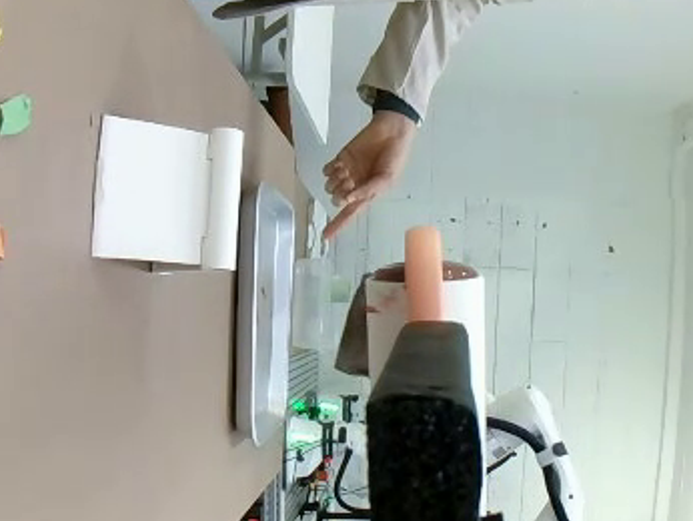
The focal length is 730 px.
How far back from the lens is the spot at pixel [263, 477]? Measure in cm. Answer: Around 110.7 centimeters
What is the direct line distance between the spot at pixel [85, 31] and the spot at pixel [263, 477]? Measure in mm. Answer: Around 818 millimeters
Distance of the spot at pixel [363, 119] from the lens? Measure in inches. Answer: Around 160.4 inches
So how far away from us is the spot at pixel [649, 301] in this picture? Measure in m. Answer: Around 3.663 meters
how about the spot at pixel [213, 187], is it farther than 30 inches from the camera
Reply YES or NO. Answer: NO
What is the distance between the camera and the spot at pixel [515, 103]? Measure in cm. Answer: Around 392.0 centimeters
